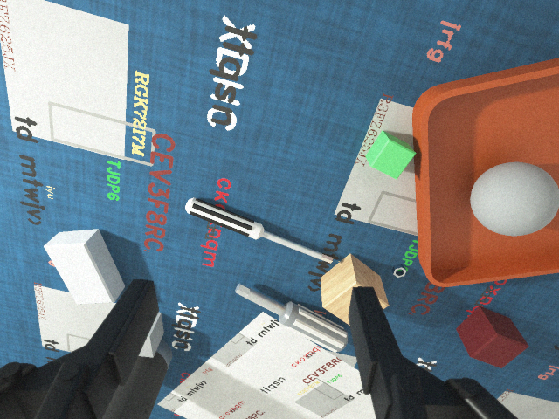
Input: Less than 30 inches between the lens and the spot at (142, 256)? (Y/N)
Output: Y
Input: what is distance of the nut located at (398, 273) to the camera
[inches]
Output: 11.3 inches
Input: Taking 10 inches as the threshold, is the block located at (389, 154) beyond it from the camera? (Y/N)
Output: N
